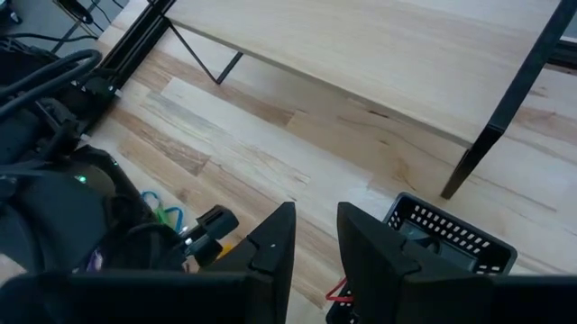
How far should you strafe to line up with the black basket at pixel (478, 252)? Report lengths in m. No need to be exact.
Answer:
0.18 m right.
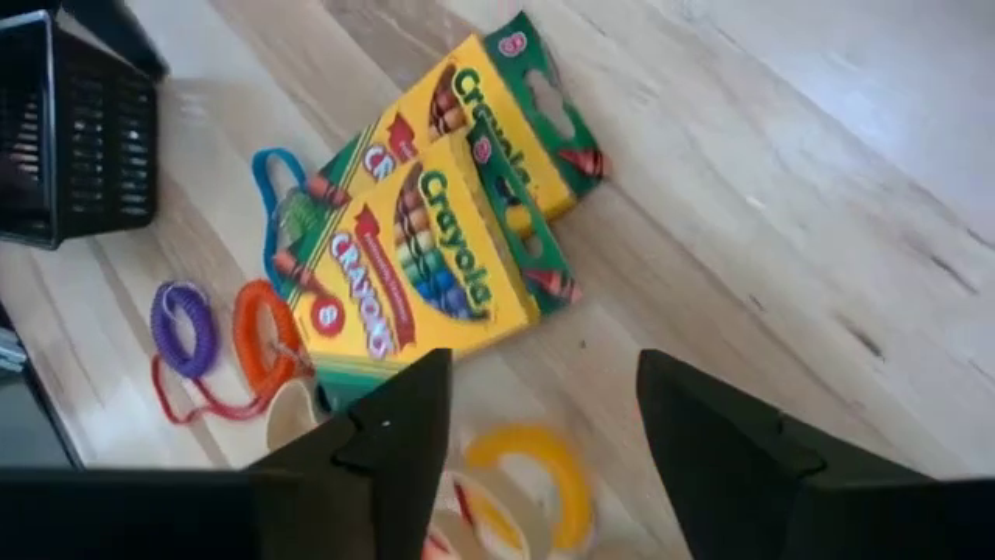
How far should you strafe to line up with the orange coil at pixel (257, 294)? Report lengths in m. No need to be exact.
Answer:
0.13 m left.
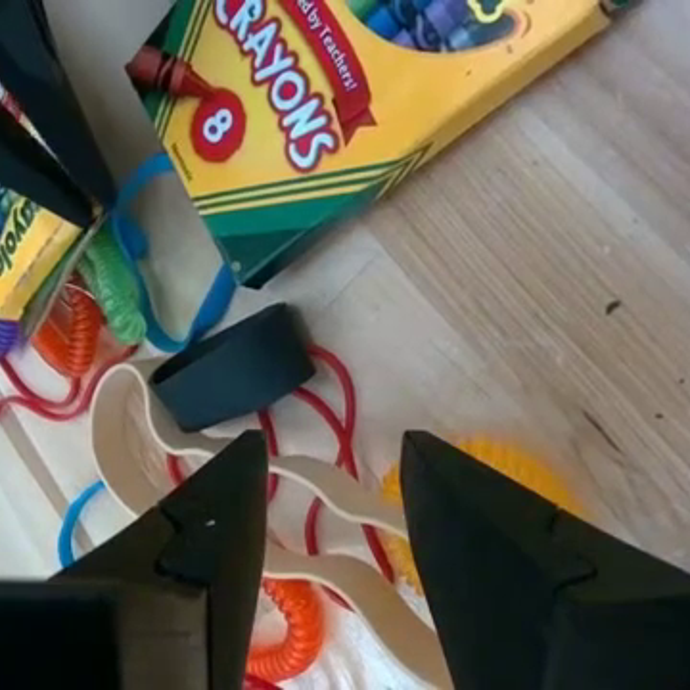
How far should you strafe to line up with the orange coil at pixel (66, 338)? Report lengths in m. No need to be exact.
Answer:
0.09 m left.
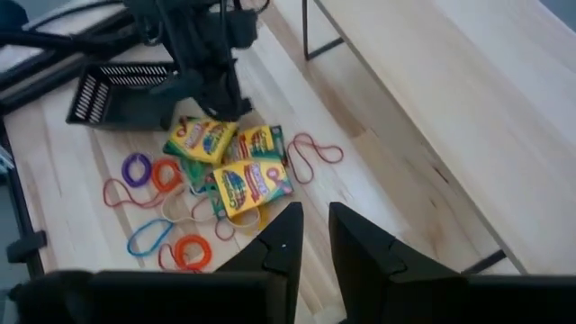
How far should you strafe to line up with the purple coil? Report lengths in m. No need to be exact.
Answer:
0.24 m left.
